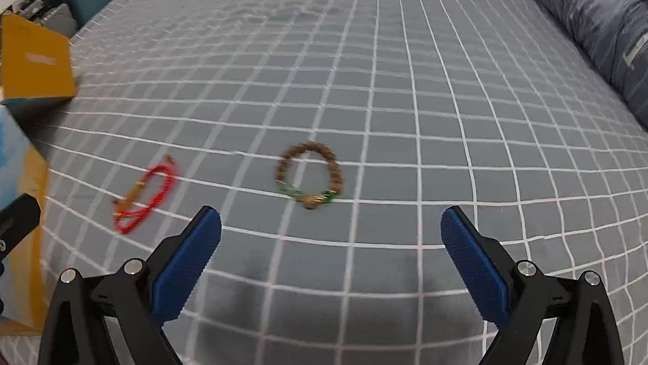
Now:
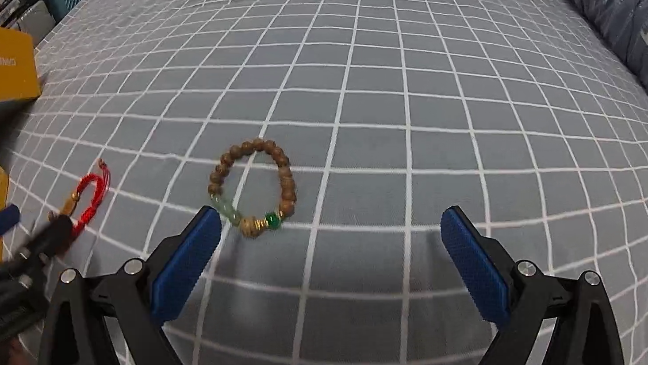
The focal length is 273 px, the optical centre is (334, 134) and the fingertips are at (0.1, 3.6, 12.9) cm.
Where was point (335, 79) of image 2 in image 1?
[363, 99]
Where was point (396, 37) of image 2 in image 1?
[407, 67]
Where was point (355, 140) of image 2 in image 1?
[381, 144]
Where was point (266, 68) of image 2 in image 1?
[307, 88]
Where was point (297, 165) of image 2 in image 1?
[341, 160]
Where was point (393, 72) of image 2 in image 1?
[406, 96]
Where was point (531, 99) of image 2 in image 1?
[514, 116]
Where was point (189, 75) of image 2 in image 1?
[239, 89]
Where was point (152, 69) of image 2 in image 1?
[202, 82]
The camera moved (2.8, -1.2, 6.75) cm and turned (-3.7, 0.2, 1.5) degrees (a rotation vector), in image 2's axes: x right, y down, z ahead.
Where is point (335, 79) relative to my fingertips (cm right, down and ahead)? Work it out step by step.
Same point in image 1: (363, 99)
Lens distortion: small
Corrected for the turn = (363, 99) rotated by (3.7, -0.2, -1.5) degrees = (361, 80)
Shift in x = 361 - 335 = 26 px
Pixels from centre = 361 - 334 = 27 px
Depth = (focal length * move right - pixels from centre * move ahead) / shift = (273 * 2.8 - 27 * 6.75) / 26 = (764.4 - 182.25) / 26 = 582.15 / 26 = 22.4 cm
Right of the camera = (x - centre x) * depth / focal length = (335 - 334) * 22.4 / 273 = 0.1 cm
Down from the camera = (y - centre y) * depth / focal length = (79 - 134) * 22.4 / 273 = -4.5 cm
Offset = (right, down, depth) - fingertips = (0.1, -4.5, 22.4) - (0.1, 3.6, 12.9) = (0.0, -8.1, 9.5) cm
Between the fingers? no
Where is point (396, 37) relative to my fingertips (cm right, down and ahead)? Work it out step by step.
Same point in image 1: (407, 67)
Lens distortion: small
Corrected for the turn = (407, 67) rotated by (3.7, -0.2, -1.5) degrees = (405, 46)
Shift in x = 405 - 396 = 9 px, too small to triangulate
Depth by eye ~ 27.3 cm
Right of the camera ~ 6.6 cm
Down from the camera ~ -10.3 cm
Offset = (right, down, depth) - fingertips = (6.6, -10.3, 27.3) - (0.1, 3.6, 12.9) = (6.5, -13.9, 14.4) cm
Between the fingers? no
